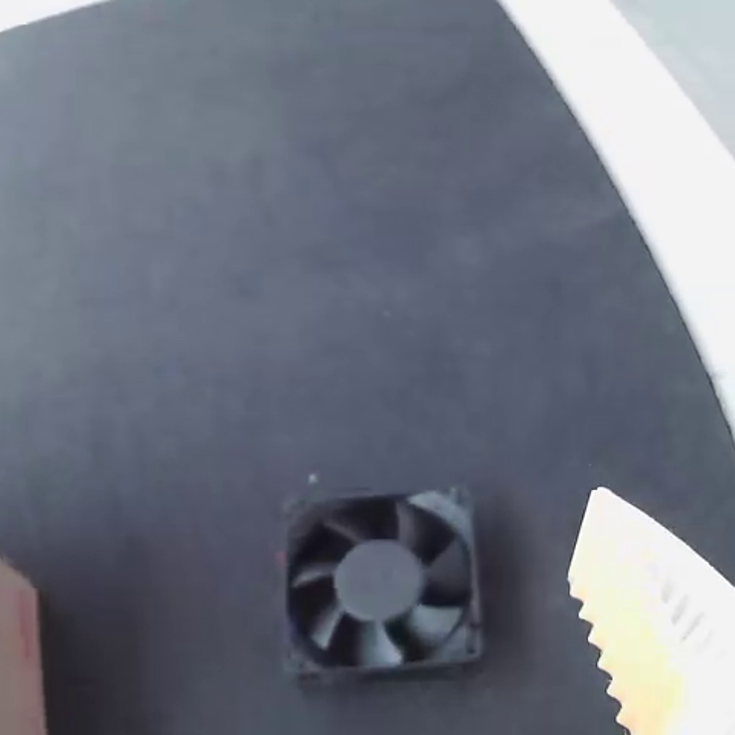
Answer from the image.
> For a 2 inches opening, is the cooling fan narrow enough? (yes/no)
No.
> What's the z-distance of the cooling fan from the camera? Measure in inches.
About 15.3 inches.
